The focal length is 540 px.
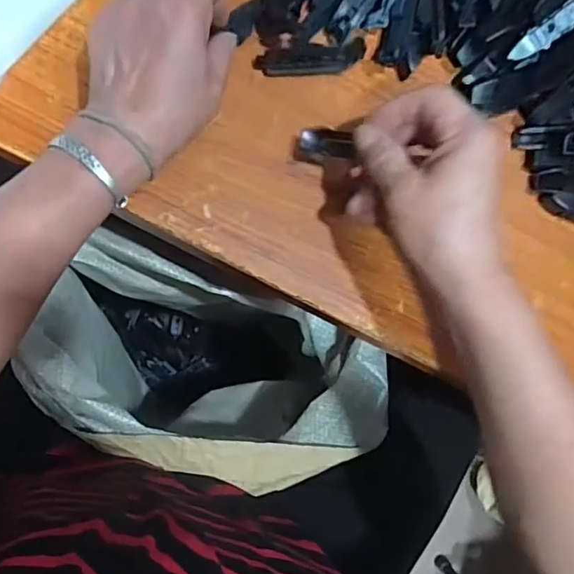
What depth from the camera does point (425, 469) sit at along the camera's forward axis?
519 mm

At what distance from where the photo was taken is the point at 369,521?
0.50m

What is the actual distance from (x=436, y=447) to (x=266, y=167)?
12.01 inches

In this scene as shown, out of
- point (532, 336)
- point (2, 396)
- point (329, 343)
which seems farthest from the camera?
point (329, 343)

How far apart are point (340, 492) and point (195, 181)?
0.31 metres

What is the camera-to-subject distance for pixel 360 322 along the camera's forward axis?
1.365 ft

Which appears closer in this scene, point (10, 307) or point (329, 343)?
point (10, 307)

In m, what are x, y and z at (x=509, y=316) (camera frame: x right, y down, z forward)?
(0.117, 0.021, 0.319)

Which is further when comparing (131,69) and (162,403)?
(162,403)

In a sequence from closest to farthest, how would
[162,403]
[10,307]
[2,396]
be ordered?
[10,307]
[2,396]
[162,403]

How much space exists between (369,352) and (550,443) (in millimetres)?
207

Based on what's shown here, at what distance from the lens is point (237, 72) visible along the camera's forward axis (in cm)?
41.0

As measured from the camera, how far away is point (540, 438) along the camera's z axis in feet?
1.02

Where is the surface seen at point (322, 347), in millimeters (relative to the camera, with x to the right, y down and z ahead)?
(32, 68, 569)

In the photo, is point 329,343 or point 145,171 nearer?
point 145,171

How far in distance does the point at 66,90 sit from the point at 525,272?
36.5cm

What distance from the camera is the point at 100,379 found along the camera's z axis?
1.787ft

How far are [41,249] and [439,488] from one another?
426 mm

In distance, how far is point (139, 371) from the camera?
821 millimetres

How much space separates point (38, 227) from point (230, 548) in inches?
8.38

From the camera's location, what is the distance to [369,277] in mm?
420

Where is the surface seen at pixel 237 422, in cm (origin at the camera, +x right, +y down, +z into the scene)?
(-6.0, 16.0, 60.1)

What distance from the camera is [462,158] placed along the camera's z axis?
33.9 cm
